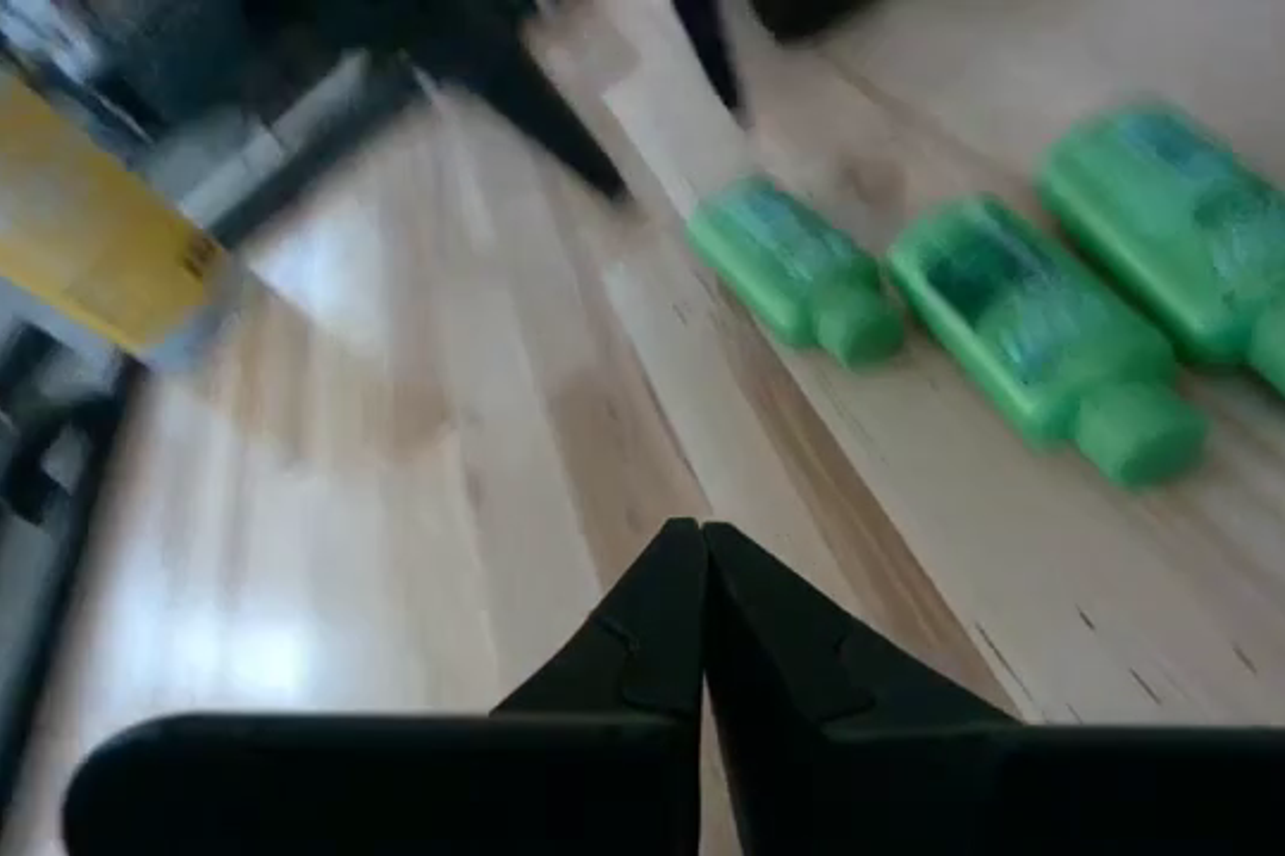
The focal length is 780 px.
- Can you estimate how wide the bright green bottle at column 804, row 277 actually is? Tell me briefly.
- roughly 1.4 inches
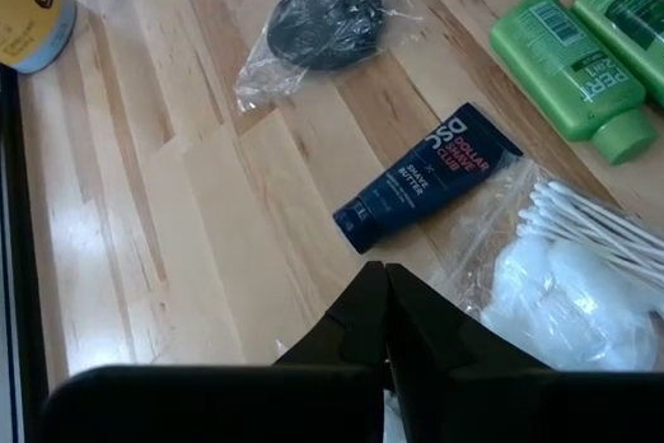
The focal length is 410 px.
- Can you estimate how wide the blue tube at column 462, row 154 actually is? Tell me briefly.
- roughly 1.4 inches
